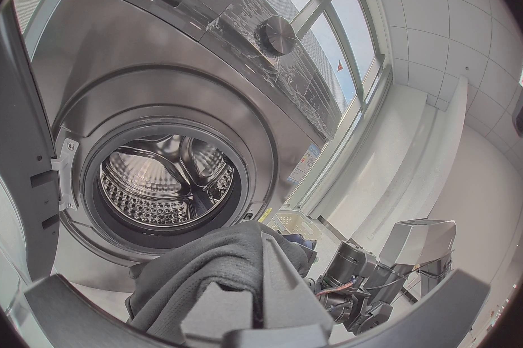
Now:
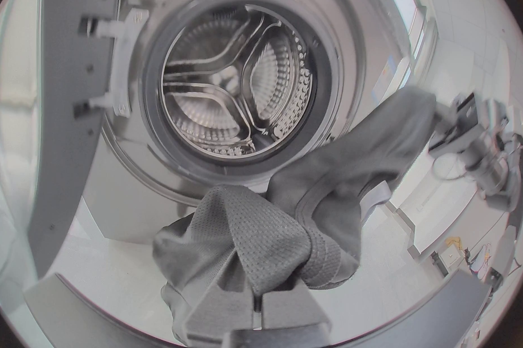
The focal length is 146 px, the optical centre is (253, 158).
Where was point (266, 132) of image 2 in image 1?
[206, 189]
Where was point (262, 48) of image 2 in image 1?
hidden
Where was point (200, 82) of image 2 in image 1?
[143, 146]
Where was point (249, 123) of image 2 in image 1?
[190, 182]
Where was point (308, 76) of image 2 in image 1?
[230, 167]
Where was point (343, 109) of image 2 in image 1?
[259, 196]
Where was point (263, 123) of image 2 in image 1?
[203, 180]
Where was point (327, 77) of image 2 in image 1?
[238, 176]
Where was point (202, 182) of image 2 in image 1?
[136, 252]
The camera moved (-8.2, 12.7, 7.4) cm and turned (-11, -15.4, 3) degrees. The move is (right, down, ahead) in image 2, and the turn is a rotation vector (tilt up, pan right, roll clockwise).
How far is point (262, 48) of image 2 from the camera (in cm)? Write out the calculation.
Same point in image 1: hidden, so can't triangulate
Depth by eye ≈ 40.4 cm
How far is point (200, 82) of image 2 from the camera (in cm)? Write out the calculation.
Same point in image 1: (143, 146)
Lens distortion: too large to triangulate
Depth by eye ≈ 41.0 cm
